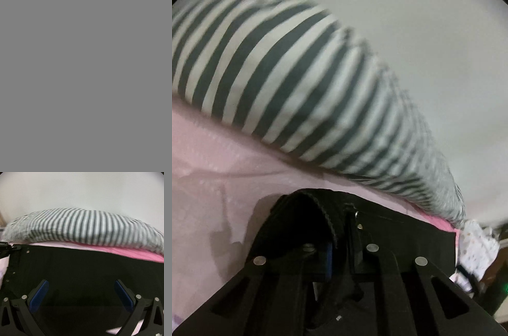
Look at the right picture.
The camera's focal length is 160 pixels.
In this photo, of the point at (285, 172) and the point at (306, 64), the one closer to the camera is the point at (306, 64).
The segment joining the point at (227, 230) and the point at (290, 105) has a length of 112 mm.
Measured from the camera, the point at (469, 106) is 234 mm away.
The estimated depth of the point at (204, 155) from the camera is 101 mm.
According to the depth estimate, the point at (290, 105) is 92 mm from the camera.
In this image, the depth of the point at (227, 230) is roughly 102 mm.
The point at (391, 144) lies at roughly 134 mm from the camera.
